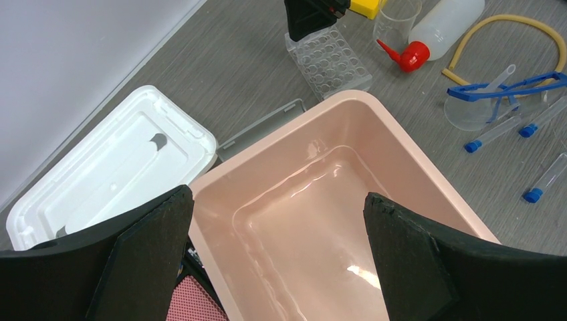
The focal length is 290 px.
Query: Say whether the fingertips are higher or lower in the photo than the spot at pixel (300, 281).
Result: The fingertips are higher in the photo.
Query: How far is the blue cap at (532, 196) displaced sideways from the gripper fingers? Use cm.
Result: Something like 31.4 centimeters to the right.
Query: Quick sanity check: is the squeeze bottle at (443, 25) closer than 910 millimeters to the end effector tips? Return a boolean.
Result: True
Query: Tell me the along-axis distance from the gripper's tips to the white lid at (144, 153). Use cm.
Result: Still 19.8 centimeters.
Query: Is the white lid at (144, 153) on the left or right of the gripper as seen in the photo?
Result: Left for the white lid at (144, 153).
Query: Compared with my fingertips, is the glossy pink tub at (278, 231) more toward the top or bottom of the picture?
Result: The glossy pink tub at (278, 231) is nearer the bottom of the picture than the fingertips.
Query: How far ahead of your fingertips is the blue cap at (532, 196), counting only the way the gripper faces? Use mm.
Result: About 112 millimeters, forward only.
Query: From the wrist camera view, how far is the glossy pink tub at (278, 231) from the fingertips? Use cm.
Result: roughly 24.8 centimeters
